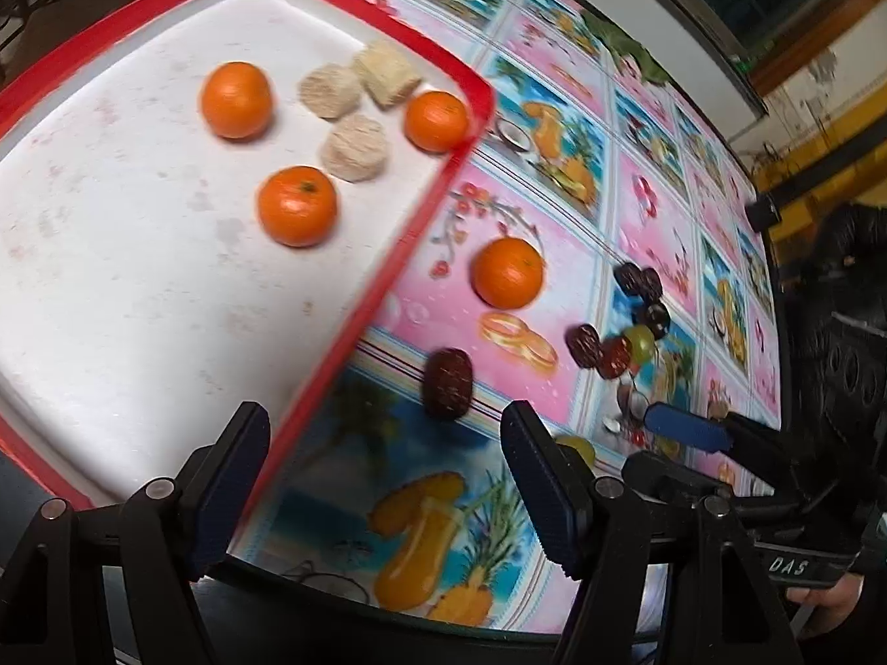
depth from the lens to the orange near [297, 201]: 5.9 inches
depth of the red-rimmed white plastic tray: 5.2 inches
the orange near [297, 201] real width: 1.3 inches
